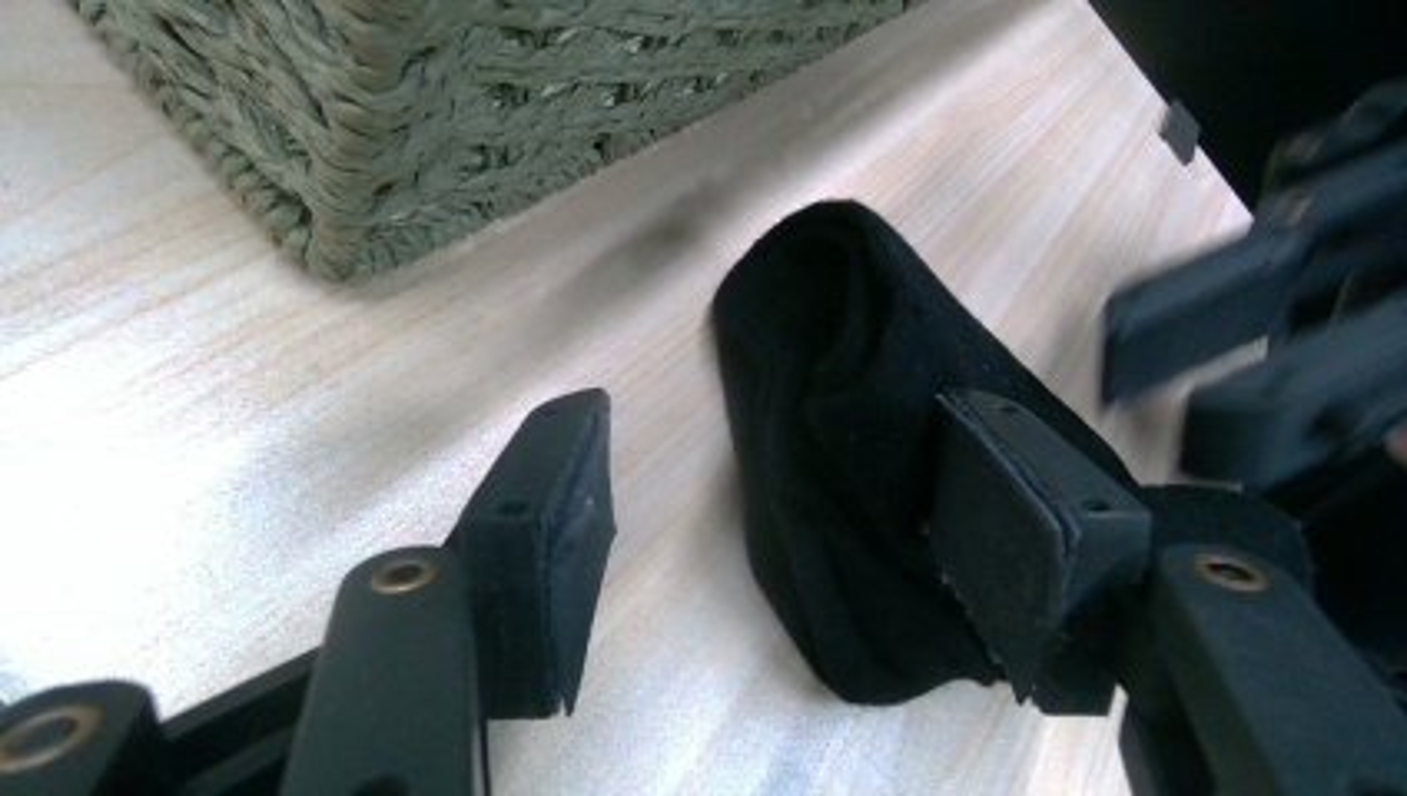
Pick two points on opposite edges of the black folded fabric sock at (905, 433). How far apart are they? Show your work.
Actual size: about 5.8 cm
Endpoints: (757, 580), (998, 343)
Size in pixels = sqrt((998 - 757)^2 + (580 - 343)^2) = 338 px
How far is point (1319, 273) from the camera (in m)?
0.14
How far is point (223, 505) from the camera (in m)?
0.09
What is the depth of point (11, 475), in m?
0.08
